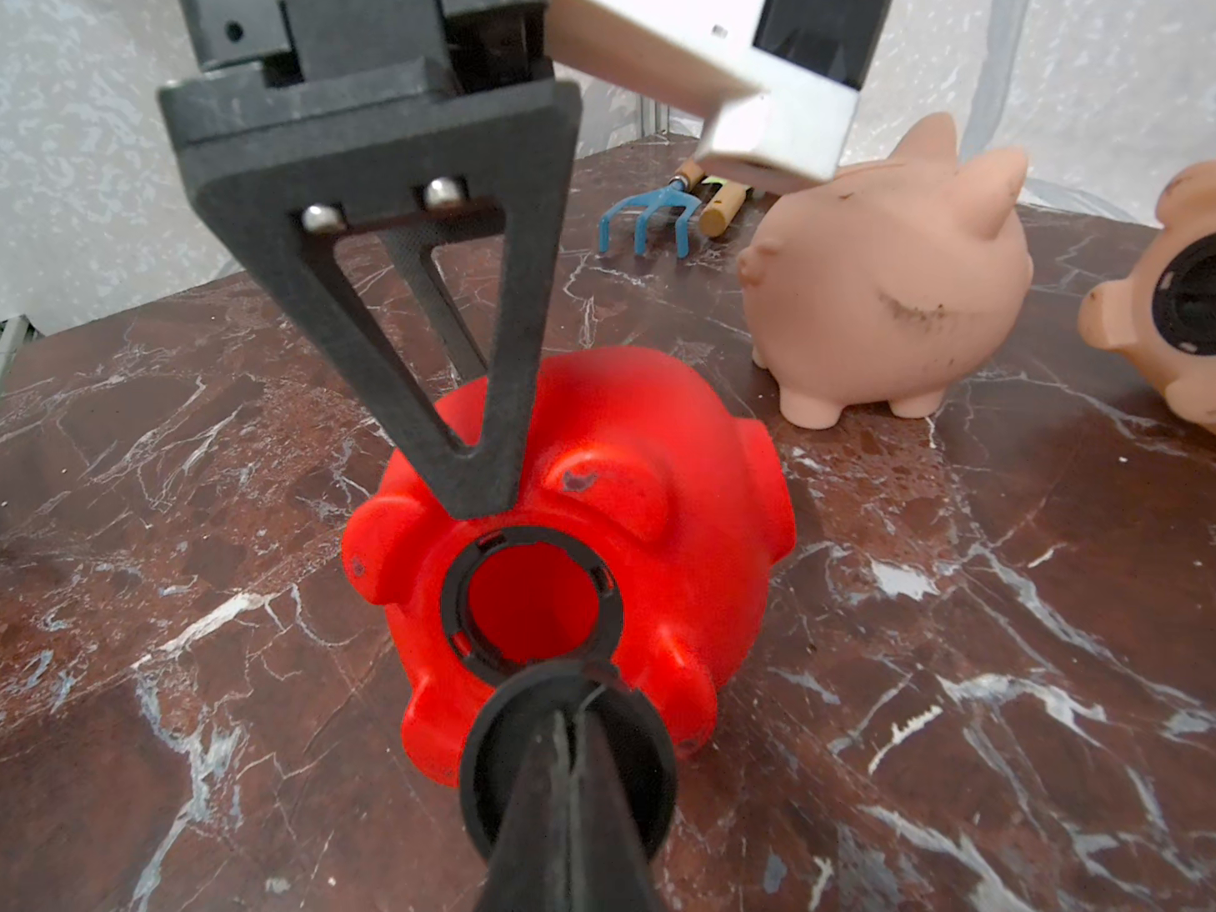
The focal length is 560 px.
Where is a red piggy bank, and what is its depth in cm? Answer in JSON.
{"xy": [621, 569], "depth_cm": 12.8}
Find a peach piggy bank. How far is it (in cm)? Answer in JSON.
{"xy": [883, 268], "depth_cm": 22.3}
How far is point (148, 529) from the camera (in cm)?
27.8
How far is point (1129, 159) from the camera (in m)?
0.405
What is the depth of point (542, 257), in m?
0.101
